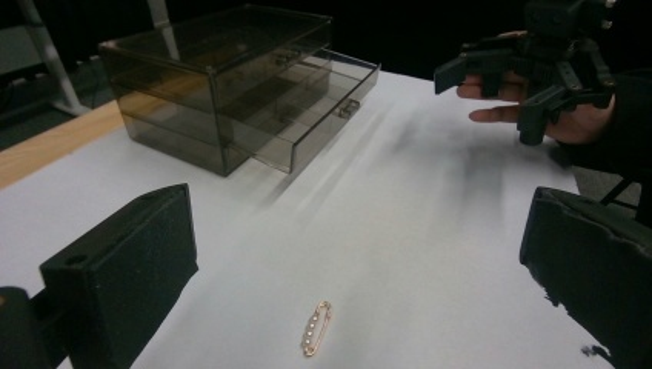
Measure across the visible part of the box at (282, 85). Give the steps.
Physical size ≈ 30.0 cm
Edges: (126, 126), (371, 63)
Size in the image = √((371 − 126)² + (126 − 63)²) = 253 px
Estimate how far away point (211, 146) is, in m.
0.313
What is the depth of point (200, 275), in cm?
24.4
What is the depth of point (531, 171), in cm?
37.7
